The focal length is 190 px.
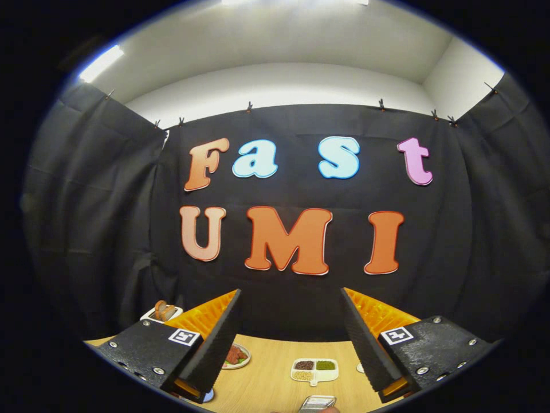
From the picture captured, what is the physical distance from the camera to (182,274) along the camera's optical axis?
0.880 m

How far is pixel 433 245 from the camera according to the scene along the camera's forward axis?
595 mm

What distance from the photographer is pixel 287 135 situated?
85.5 cm

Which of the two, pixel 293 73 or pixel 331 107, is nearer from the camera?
pixel 331 107

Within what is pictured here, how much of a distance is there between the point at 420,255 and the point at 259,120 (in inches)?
42.91

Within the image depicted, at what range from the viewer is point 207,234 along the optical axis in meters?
0.852

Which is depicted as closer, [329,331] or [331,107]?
[329,331]

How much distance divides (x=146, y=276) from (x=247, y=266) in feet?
2.160

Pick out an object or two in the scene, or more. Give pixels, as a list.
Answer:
- wooden table (271,373)

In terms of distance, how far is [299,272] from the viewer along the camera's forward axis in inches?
28.21

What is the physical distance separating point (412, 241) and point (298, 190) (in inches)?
22.16

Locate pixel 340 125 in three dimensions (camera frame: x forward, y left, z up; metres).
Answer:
(0.810, -0.310, 0.466)

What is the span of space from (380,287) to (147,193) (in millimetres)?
1331

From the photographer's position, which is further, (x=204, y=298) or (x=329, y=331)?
(x=204, y=298)

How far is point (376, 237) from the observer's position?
0.671 m

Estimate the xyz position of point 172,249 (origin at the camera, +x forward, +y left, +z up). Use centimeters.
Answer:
(91.1, 57.5, -26.5)

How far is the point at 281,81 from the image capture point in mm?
1097

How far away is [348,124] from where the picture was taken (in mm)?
801
